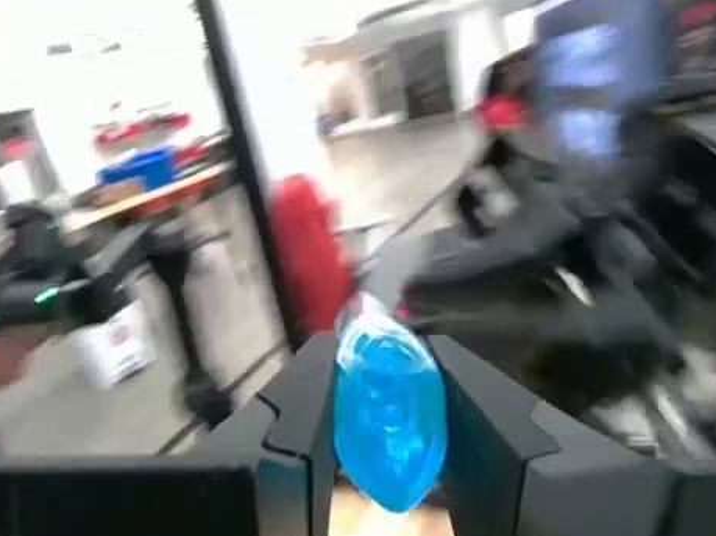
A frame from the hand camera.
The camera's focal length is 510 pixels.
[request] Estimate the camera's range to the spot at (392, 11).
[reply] Estimated at 538.1 cm.
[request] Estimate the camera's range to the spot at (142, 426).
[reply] Estimated at 255.7 cm.
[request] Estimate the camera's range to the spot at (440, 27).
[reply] Estimated at 541.7 cm.
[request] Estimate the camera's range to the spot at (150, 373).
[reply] Estimated at 308.3 cm.
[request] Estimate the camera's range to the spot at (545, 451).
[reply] Estimated at 6.2 cm.
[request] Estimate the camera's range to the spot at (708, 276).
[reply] Estimated at 19.5 cm.
